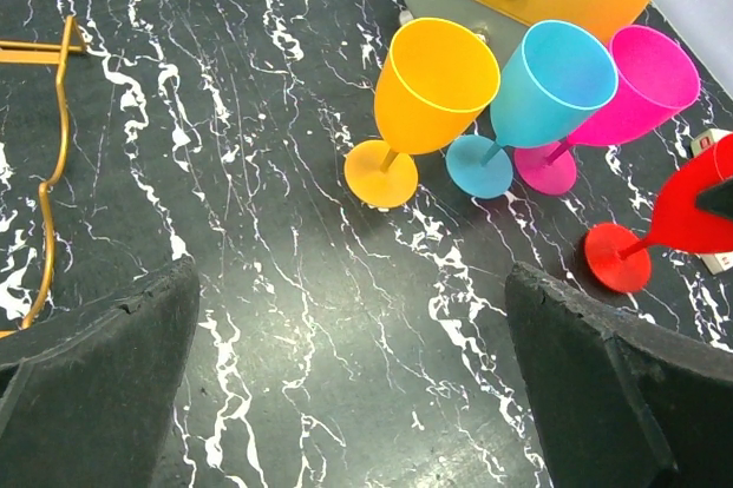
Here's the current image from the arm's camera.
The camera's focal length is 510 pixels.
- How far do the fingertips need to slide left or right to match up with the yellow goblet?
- For the yellow goblet: 2.7 inches to the right.
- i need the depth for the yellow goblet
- The depth is 16.4 inches.
